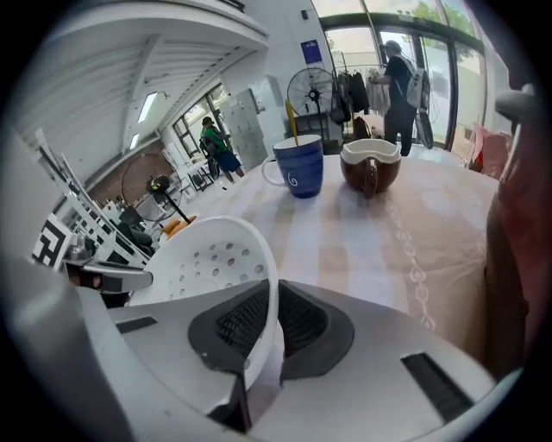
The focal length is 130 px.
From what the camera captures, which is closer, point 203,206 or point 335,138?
point 335,138

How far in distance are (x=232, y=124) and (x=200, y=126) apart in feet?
7.21

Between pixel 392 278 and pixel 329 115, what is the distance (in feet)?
9.05

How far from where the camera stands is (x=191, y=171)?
3199 mm

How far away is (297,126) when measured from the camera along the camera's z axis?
2318mm

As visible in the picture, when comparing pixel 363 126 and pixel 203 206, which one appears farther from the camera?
pixel 203 206

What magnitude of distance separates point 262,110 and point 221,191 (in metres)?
2.02

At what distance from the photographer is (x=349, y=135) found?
2.07m

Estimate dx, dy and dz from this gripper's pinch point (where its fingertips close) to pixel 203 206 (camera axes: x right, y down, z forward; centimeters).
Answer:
(-165.0, -31.5, 264.1)

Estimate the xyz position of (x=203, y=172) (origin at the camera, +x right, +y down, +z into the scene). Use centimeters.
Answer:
(-230.4, -145.9, 370.4)

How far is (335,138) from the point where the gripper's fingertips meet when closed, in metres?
3.00

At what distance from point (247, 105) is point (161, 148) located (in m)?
4.83

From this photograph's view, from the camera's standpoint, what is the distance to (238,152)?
298.7 cm

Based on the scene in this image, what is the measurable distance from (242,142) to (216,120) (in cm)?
173.5

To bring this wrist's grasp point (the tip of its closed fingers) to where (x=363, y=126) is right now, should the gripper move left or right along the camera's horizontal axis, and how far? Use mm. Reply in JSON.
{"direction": "right", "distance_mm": 1558}

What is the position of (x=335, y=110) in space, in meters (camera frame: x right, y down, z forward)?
(1.045, -1.907, 1.790)

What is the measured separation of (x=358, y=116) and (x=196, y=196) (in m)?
4.30

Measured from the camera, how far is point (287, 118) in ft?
7.24

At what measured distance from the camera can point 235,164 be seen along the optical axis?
7.923ft

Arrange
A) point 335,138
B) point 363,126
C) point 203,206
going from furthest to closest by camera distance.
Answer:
point 203,206 → point 335,138 → point 363,126

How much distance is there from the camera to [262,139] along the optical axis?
2.53 metres

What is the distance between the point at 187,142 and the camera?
424.6cm

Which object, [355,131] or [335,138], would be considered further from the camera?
[335,138]

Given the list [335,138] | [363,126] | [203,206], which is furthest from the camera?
[203,206]

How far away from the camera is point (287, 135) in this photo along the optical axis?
2.31m

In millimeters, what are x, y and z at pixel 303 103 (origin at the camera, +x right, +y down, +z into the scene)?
(526, -2209, 1996)
